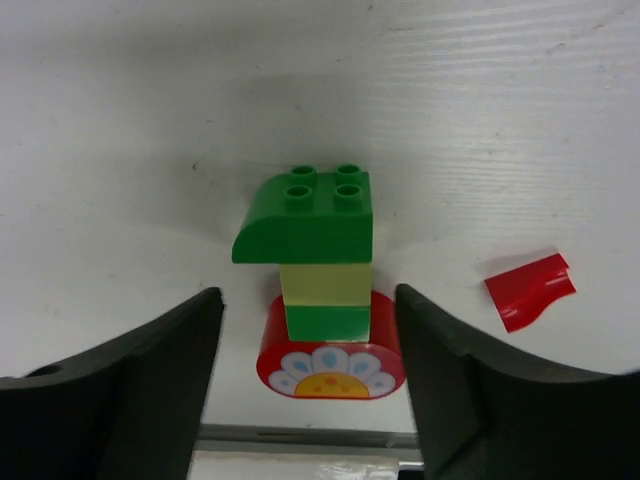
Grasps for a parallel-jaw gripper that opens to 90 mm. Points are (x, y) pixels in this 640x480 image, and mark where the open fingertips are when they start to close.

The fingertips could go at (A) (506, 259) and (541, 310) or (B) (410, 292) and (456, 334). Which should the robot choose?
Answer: A

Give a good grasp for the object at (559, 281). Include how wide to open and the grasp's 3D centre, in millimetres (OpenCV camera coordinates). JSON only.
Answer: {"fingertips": [[496, 240], [548, 325]], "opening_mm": 60, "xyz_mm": [88, 19, 171]}

